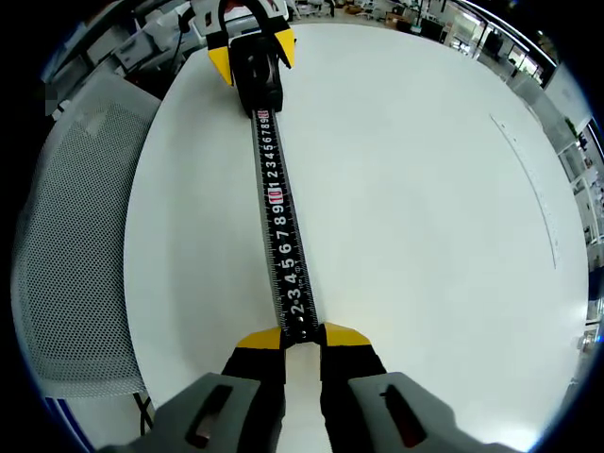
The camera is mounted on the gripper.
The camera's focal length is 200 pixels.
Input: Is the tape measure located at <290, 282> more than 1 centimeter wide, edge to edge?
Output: Yes
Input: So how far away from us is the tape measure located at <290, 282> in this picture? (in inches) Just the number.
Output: 5
